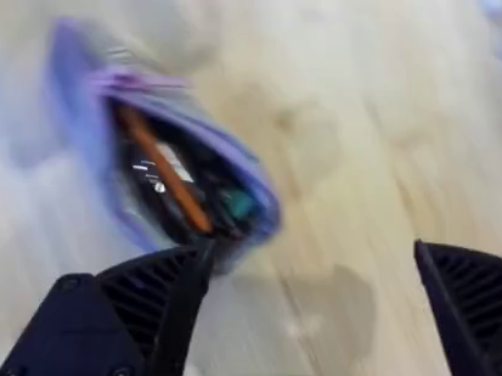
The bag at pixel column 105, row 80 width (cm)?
8.6 cm
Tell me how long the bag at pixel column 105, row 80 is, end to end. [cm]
20.0 cm
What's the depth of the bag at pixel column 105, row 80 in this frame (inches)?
10.8 in
